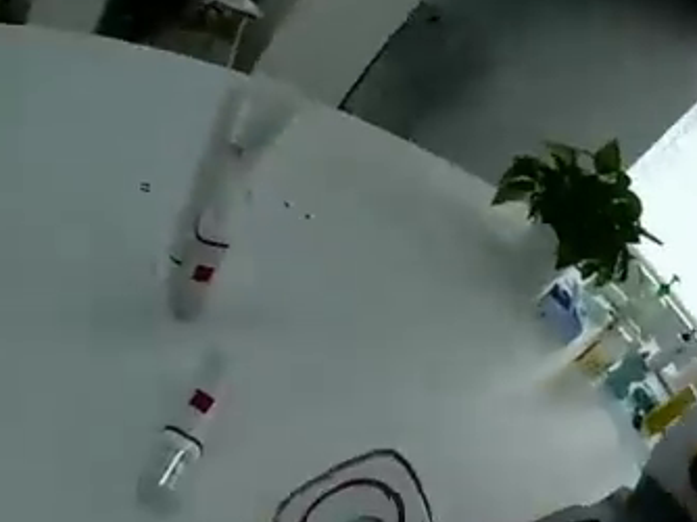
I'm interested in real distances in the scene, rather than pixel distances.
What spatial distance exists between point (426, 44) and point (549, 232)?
2.804 meters

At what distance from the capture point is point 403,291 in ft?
1.943

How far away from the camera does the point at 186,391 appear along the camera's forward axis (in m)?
0.306

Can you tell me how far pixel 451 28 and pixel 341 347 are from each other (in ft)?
10.921

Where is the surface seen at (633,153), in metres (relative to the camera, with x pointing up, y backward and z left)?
(0.685, -2.052, -1.526)

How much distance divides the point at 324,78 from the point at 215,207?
270.8 centimetres

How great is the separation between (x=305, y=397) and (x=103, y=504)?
19.5 cm

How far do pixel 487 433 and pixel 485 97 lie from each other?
278.7cm

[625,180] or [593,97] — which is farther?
[593,97]

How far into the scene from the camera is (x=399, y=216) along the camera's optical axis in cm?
79.4

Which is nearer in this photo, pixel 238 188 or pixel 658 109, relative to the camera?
pixel 238 188

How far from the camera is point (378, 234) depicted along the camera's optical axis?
68.4 centimetres

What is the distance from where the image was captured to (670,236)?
186.0 cm

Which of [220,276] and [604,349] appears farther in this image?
[604,349]

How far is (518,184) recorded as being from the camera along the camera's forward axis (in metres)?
1.002

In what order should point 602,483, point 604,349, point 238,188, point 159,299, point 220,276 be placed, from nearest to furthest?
point 238,188 → point 159,299 → point 220,276 → point 602,483 → point 604,349

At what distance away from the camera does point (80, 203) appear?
1.282ft

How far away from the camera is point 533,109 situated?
8.283 ft

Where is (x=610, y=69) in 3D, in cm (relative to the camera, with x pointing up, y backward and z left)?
(126.3, -217.7, -147.9)

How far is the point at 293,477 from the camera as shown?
29.3 centimetres

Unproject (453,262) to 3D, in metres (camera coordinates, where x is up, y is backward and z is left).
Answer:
(0.000, -0.776, -0.187)

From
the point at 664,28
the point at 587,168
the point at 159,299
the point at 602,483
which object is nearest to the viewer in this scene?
the point at 159,299

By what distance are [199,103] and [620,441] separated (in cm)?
95.2
